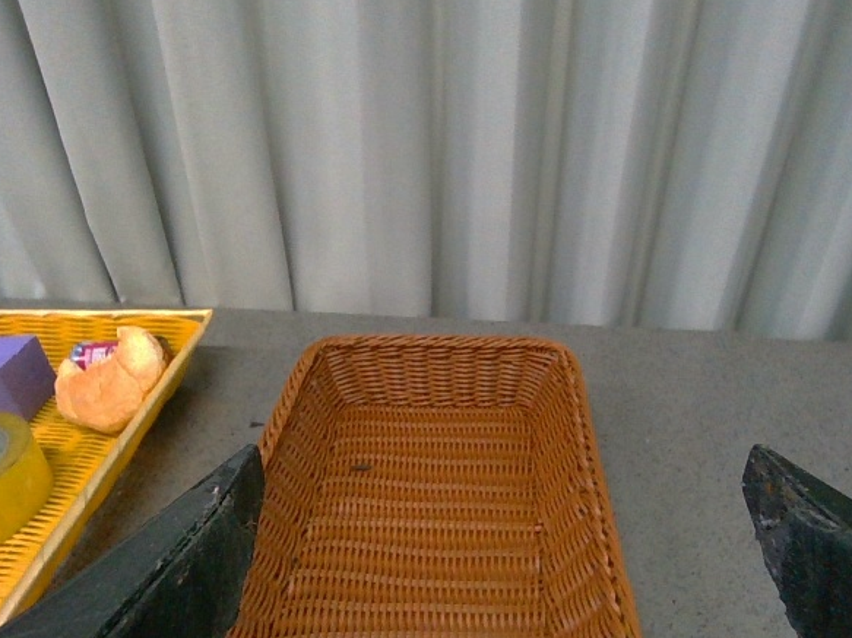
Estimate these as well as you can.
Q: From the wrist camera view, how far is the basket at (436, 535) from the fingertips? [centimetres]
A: 34.0 cm
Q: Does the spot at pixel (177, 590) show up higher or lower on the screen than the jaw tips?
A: lower
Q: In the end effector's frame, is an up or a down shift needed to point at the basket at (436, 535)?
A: down
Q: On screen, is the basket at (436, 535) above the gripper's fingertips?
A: no
